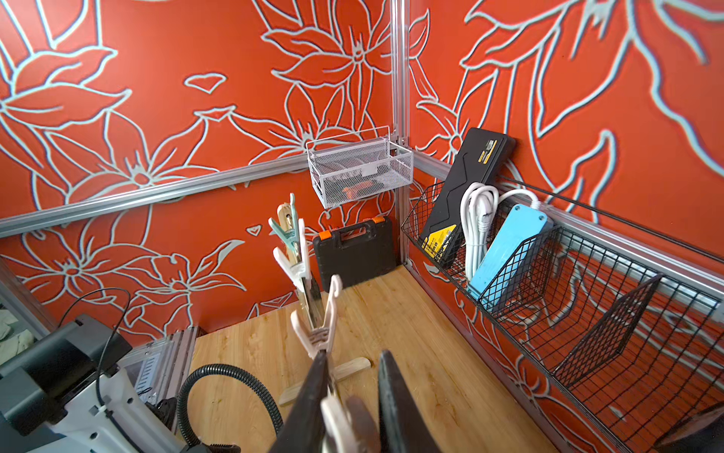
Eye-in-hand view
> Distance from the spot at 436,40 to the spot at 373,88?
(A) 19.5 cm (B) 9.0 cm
A
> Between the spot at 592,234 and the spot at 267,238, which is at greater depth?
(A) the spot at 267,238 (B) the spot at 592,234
A
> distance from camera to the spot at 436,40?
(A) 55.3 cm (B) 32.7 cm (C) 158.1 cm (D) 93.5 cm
A
